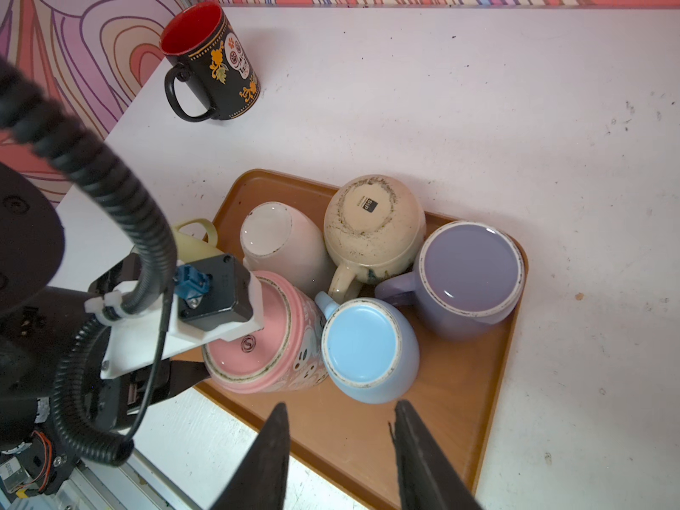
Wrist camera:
| farther item, the surface at 86,23 vs the surface at 49,364 | The surface at 86,23 |
| the surface at 593,278 observed depth | 277 mm |
| nearer of the surface at 498,487 and the surface at 515,194 | The surface at 498,487 |
